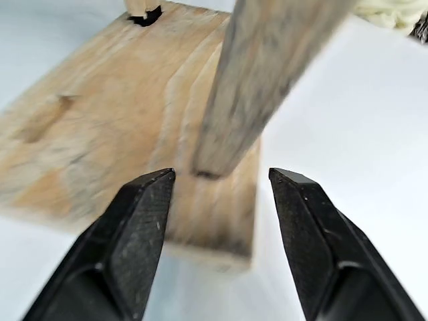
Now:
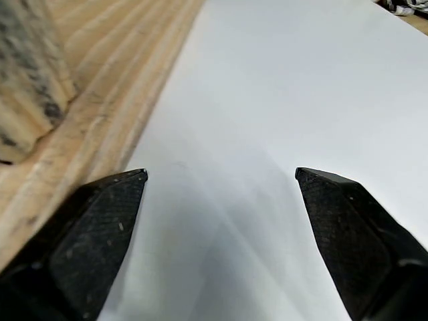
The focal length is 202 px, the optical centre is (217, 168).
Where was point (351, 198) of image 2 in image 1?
on the gripper
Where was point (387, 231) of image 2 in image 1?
on the gripper
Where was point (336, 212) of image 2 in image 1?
on the gripper
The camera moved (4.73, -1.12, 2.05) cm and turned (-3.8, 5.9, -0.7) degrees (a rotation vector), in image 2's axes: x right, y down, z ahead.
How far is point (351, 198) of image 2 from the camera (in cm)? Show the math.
Match in image 1: it moves with the camera, so can't triangulate
Depth ≈ 6.2 cm
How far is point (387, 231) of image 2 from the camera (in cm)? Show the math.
Match in image 1: it moves with the camera, so can't triangulate
Depth ≈ 5.3 cm
